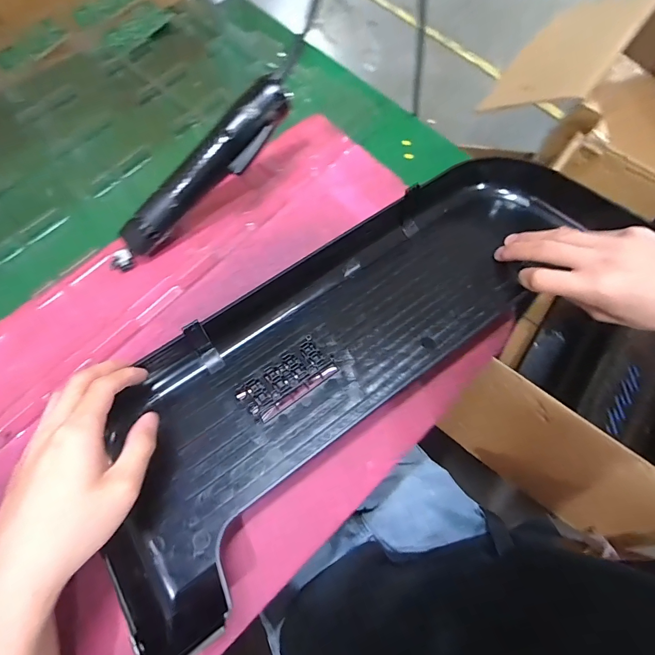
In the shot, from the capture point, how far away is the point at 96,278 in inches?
14.20

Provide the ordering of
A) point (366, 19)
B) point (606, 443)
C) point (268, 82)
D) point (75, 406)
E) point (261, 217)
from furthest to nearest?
1. point (366, 19)
2. point (606, 443)
3. point (261, 217)
4. point (268, 82)
5. point (75, 406)

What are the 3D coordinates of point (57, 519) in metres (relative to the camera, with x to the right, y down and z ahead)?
(-0.152, 0.108, 0.203)

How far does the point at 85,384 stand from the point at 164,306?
116 mm

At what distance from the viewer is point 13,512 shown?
202 mm

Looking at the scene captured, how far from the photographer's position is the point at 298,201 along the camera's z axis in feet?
1.356

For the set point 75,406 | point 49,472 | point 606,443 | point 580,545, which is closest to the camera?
point 49,472

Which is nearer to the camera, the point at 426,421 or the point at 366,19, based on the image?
the point at 426,421

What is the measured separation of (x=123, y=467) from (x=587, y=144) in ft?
3.357

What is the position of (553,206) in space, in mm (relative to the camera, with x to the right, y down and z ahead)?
(217, -117, 399)

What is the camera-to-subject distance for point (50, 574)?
19.5 cm

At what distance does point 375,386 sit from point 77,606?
0.905 feet

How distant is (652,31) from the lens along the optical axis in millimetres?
1160

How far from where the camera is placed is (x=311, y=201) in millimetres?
416

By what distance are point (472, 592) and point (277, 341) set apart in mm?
279

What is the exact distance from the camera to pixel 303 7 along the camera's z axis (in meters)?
1.832

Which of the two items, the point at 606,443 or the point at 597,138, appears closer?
the point at 606,443

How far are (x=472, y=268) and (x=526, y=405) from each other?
0.366m

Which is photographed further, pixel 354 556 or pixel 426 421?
pixel 354 556

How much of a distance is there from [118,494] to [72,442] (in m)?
0.042

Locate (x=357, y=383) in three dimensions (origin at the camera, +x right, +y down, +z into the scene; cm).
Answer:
(2.3, 4.7, 32.9)

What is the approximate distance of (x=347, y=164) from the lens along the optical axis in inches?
17.36

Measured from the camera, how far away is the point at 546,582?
32.2 cm
